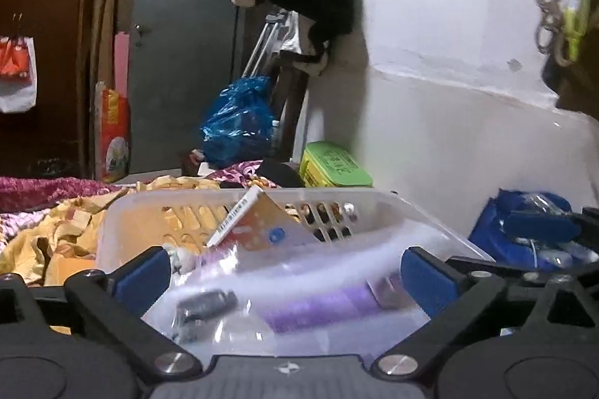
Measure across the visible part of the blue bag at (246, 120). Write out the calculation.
True span ≈ 30.7 cm
Edges: (202, 126), (273, 118)
Apparent span = √((273 - 202)² + (126 - 118)²) = 71 px
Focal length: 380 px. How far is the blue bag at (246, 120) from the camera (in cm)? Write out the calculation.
Depth = focal length · true span / apparent span = 380 · 30.7 / 71 = 164.3 cm
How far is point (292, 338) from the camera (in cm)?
17.8
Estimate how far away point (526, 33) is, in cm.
69.9
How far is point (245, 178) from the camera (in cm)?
127.7
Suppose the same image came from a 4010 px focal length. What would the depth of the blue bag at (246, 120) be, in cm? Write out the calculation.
Depth = focal length · true span / apparent span = 4010 · 30.7 / 71 = 1733.9 cm
